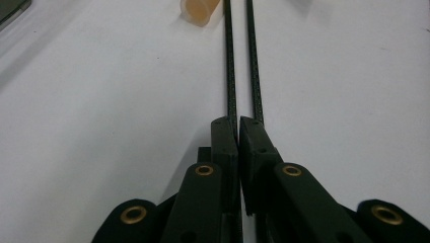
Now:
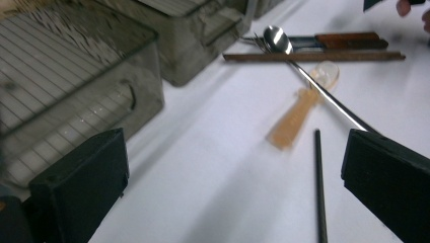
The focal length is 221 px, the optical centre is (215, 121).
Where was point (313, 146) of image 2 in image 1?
[245, 16]
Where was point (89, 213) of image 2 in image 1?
on the gripper
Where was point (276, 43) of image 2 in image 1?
out of view
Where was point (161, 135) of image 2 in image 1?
[32, 35]
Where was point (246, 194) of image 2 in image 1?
[156, 84]
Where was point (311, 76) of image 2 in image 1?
out of view
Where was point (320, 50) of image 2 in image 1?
out of view
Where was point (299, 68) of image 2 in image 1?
out of view
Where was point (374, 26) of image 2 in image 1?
out of view
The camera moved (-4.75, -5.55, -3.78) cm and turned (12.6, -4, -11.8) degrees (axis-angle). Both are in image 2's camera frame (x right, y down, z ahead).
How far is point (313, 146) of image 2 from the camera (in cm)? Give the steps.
In image 1: (245, 16)
Lens distortion: small
Corrected for the turn = (245, 16) rotated by (-12.6, 4, 11.8) degrees = (273, 79)
Disparity in y = 79 − 146 = -67 px
Pixels from centre = 79 − 121 = -42 px
Depth = (focal length × move down − pixels from centre × move ahead) ÷ disparity = (221 × (-5.55) − (-42) × (-3.78)) ÷ (-67) = (-1226.55 − 158.76) ÷ (-67) = -1385.31 ÷ (-67) = 20.7 cm
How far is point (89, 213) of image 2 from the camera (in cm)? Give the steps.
In image 1: it moves with the camera, so can't triangulate
Depth by eye ≈ 6.5 cm
